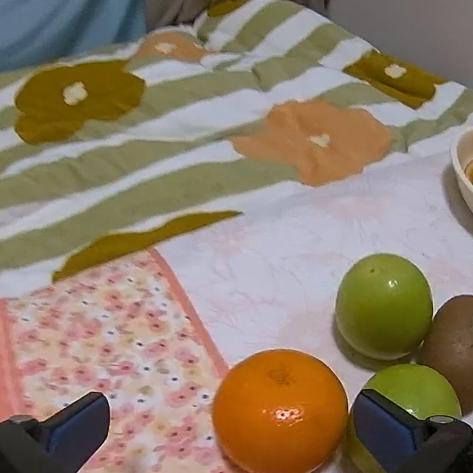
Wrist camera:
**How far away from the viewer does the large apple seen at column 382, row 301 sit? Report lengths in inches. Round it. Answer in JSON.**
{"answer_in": 8}

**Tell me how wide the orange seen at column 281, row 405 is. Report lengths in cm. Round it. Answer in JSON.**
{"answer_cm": 6}

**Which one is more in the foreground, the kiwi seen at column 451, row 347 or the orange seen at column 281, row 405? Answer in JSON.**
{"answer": "orange"}

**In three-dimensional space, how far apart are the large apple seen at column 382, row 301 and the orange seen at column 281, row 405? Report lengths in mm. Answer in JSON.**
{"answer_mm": 73}

